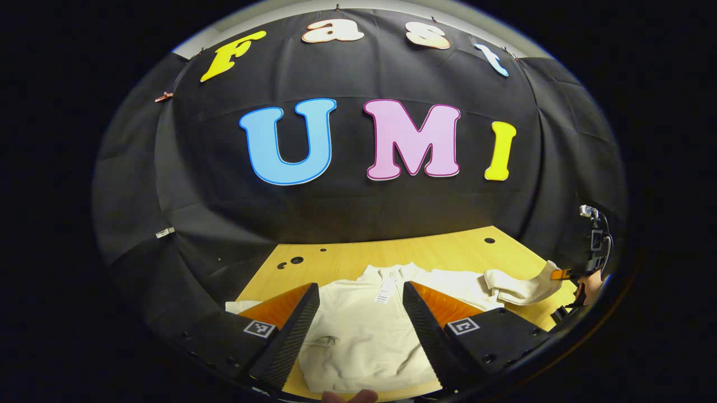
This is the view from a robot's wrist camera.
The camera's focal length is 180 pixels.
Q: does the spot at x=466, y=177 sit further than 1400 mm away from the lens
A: no
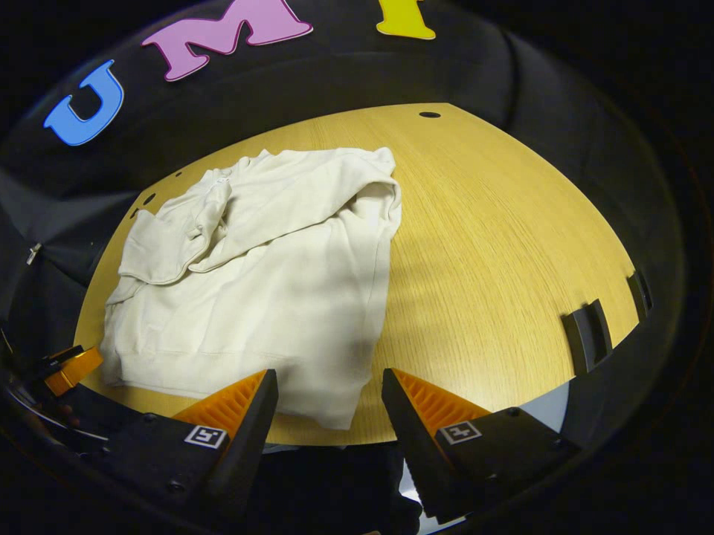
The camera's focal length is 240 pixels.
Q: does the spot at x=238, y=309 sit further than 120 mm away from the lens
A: yes
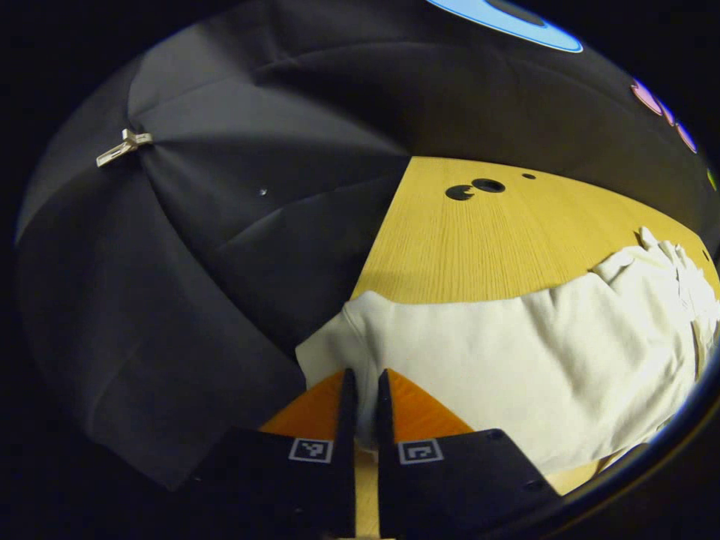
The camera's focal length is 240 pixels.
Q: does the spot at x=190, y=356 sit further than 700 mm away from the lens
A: no
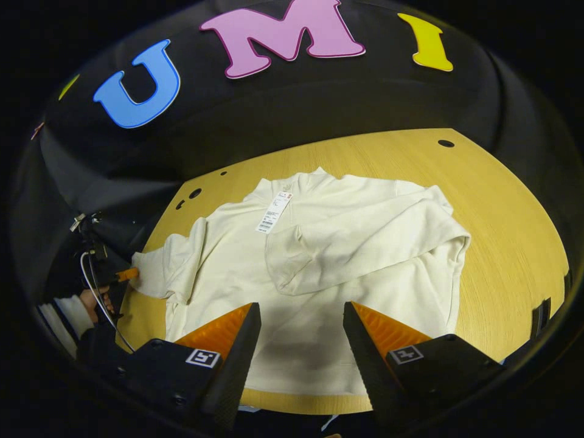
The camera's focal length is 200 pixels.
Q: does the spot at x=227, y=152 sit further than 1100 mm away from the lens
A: no
